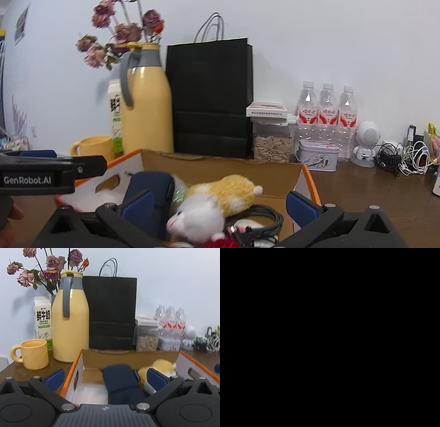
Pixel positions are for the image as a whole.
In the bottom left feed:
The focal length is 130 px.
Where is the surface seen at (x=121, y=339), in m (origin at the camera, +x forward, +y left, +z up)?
(0.558, -0.048, -0.010)

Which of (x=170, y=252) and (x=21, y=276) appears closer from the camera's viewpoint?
(x=21, y=276)

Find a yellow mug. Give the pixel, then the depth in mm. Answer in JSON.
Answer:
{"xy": [33, 354], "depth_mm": 337}

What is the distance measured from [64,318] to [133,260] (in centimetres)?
47.0

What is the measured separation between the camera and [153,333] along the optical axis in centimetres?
54.5

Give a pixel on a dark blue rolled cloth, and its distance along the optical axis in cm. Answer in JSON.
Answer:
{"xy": [120, 382], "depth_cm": 24.1}

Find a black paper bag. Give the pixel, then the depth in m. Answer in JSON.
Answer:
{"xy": [112, 311], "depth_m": 0.538}

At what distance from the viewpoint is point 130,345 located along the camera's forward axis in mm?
564

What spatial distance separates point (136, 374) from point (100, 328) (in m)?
0.324

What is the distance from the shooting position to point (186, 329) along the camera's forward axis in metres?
0.634

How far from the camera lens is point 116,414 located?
53mm

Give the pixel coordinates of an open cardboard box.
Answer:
[79, 365]

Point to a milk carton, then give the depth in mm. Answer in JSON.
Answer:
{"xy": [43, 320], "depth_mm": 474}

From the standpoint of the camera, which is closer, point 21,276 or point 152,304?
point 21,276

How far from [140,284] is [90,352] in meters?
0.452

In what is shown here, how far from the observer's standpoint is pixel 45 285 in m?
0.479

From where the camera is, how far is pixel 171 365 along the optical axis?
11.75 inches

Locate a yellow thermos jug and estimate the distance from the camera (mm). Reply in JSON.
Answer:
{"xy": [70, 325], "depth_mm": 397}

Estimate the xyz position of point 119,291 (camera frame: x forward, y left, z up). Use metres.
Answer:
(0.516, -0.042, 0.194)

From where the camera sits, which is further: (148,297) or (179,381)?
(148,297)

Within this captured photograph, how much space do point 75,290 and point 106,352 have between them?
0.226 meters

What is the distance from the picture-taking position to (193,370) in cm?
30.3

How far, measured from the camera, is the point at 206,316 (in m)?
0.662
